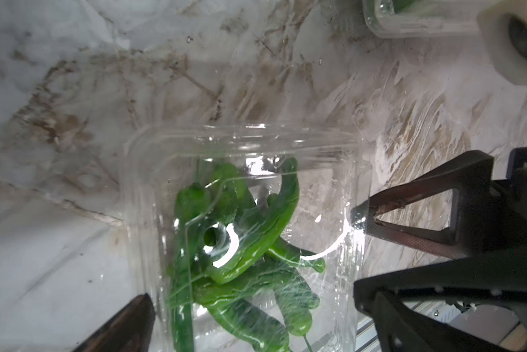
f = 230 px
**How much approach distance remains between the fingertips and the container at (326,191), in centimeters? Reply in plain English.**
Looks like 12.1 centimeters.

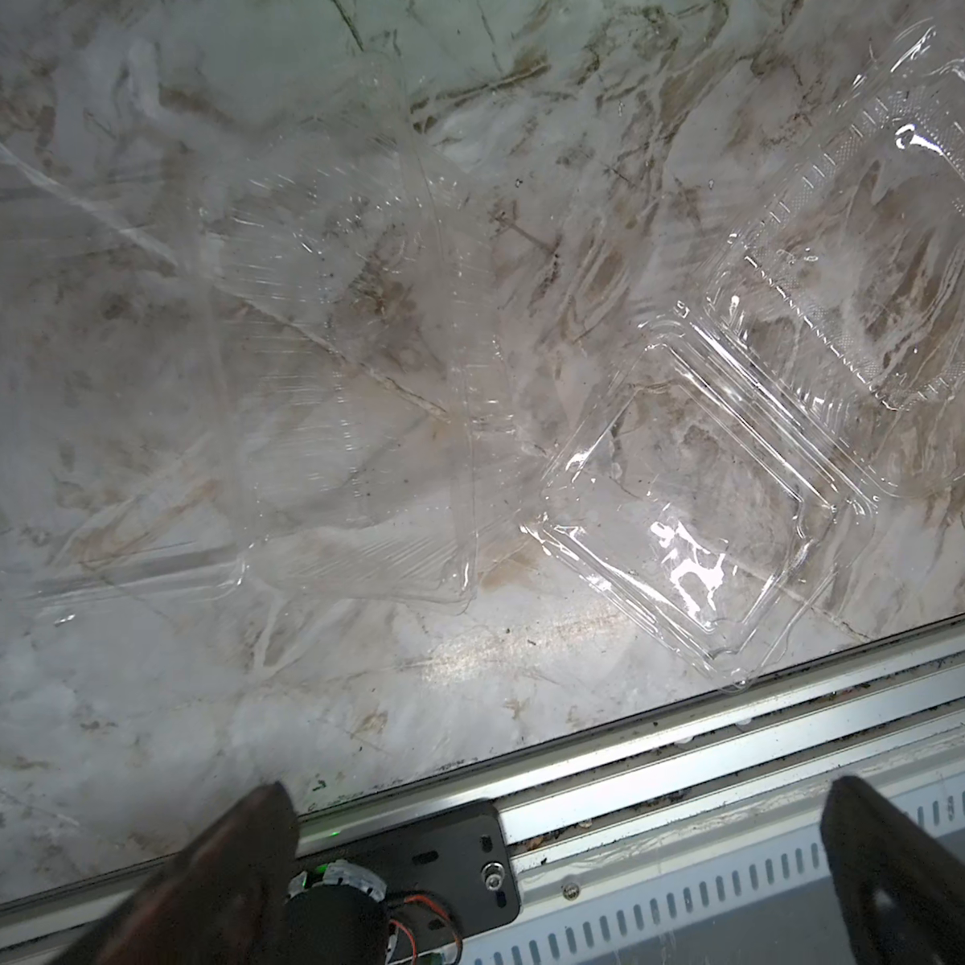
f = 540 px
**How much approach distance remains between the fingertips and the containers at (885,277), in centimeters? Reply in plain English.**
Looks like 27.1 centimeters.

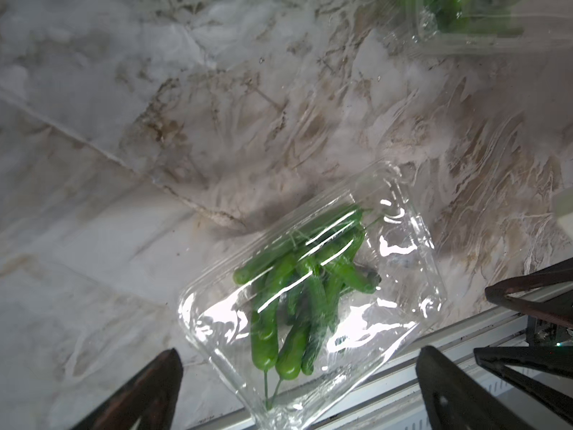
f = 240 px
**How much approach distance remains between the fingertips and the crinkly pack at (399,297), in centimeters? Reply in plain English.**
Looks like 14.2 centimeters.

